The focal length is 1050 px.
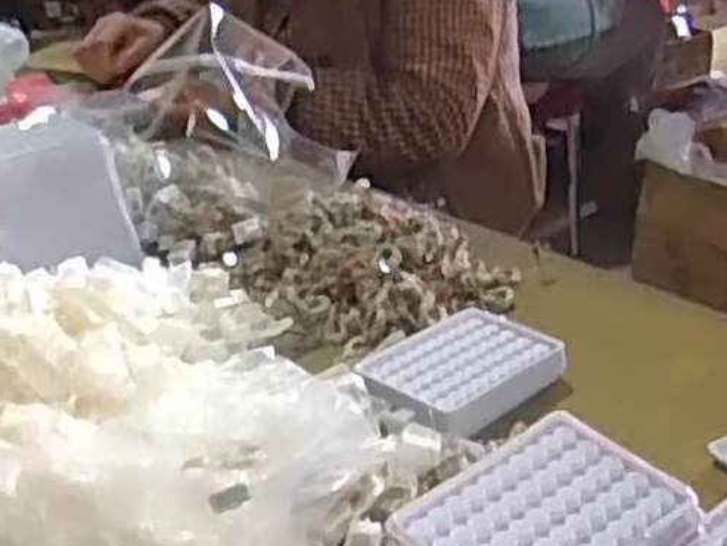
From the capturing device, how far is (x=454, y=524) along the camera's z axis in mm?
498

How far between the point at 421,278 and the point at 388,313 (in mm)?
46

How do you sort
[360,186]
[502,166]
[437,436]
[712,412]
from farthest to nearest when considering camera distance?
[502,166]
[360,186]
[712,412]
[437,436]

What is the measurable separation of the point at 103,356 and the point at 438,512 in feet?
0.984

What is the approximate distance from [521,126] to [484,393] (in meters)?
0.869

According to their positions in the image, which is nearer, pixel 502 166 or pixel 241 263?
pixel 241 263

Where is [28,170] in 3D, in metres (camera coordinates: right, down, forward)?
(-0.277, -0.085, 0.895)

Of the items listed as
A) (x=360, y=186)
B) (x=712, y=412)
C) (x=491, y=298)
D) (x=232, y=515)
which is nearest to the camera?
(x=232, y=515)

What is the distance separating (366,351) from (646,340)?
223mm

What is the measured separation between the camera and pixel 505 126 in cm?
147.0

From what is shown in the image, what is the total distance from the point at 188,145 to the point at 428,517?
26.32 inches

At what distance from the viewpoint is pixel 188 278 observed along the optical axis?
89.0 cm

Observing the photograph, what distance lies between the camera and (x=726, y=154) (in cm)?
259.6

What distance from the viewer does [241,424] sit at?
2.067 ft

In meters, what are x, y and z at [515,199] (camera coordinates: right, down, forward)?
(0.220, -0.106, 1.505)

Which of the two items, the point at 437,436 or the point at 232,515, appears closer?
the point at 232,515

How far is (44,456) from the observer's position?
1.915 feet

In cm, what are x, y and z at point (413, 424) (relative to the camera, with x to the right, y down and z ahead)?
(3.3, 10.0, 68.9)

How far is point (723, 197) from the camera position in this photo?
222.0 cm

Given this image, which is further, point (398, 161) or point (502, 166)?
point (502, 166)

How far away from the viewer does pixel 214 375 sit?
2.278 ft

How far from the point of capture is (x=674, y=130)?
2.346 meters

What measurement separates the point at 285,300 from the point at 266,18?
697mm
